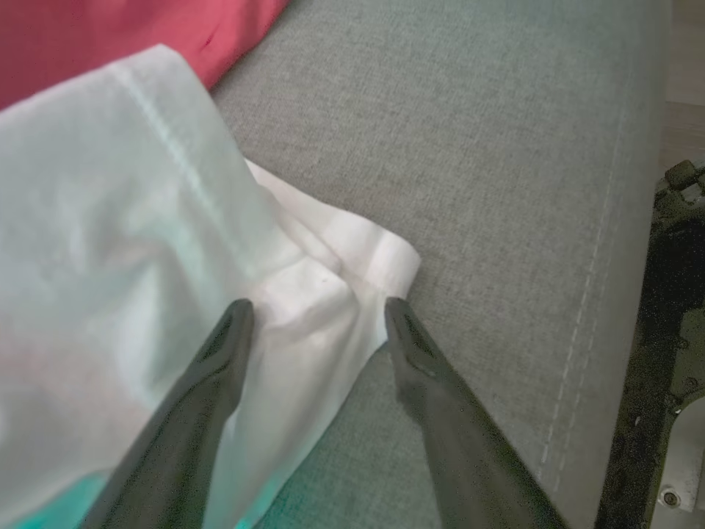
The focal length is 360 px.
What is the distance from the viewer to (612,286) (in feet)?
0.39

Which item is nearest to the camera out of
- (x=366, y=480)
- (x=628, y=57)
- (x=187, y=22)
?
(x=366, y=480)

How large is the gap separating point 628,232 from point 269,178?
0.12m

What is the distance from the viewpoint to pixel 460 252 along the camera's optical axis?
0.12 metres

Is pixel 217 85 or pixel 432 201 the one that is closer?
pixel 432 201

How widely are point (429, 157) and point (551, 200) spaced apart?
0.137 ft

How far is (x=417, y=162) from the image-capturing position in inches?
5.23

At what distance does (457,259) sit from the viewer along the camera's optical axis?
0.381 feet

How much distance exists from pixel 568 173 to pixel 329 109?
0.294 feet

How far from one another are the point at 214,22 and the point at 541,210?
0.16 m

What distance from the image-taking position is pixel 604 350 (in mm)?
111

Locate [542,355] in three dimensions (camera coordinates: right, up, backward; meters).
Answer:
(0.054, -0.026, -0.106)

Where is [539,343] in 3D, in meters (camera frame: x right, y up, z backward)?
(0.053, -0.023, -0.106)

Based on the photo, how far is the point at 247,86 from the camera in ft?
0.52

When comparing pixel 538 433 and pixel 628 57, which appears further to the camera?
pixel 628 57

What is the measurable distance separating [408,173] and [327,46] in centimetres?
7.9

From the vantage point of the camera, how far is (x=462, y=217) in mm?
122

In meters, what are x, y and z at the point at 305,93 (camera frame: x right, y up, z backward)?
(-0.020, 0.072, -0.153)

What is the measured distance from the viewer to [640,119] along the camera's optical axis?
0.14 metres

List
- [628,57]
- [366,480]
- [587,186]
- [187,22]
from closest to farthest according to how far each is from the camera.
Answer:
[366,480] → [587,186] → [628,57] → [187,22]

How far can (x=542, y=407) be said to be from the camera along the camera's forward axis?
4.00 inches

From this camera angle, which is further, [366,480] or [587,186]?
[587,186]

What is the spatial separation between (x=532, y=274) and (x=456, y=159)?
0.05 m
